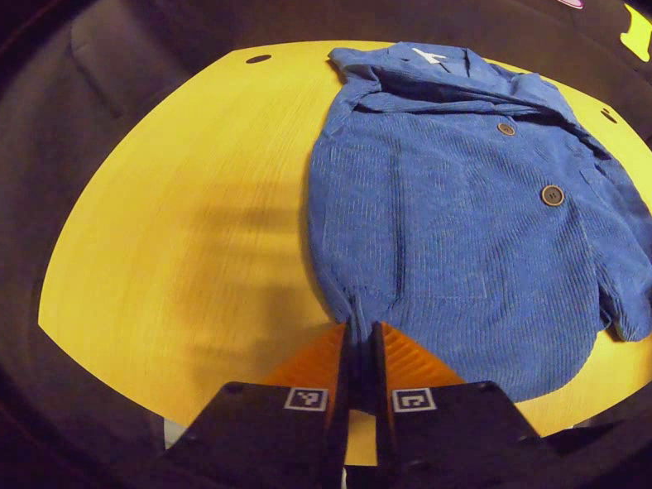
If I drew a straight line from point x=529, y=381 to point x=244, y=117, how long would it be? Roughly is fine. Reply in plain English. -> Taking depth into account, point x=529, y=381 and point x=244, y=117 are 388 mm apart.
Looking at this photo, is point x=389, y=309 or point x=244, y=117 farther from where the picture was taken? Reply in plain English. -> As for point x=389, y=309 and point x=244, y=117, the farther away is point x=244, y=117.
What is the true 3D distance from point x=443, y=296 to point x=342, y=340? Roughly is fine. Reply in plain English. -> The distance from point x=443, y=296 to point x=342, y=340 is 69 mm.
Distance of point x=460, y=218 relative to point x=389, y=309? Roughly is fine. Reply in plain English. -> Point x=389, y=309 and point x=460, y=218 are 91 mm apart.
farther from camera: point x=179, y=399 than point x=529, y=381? (Y/N) -> Y
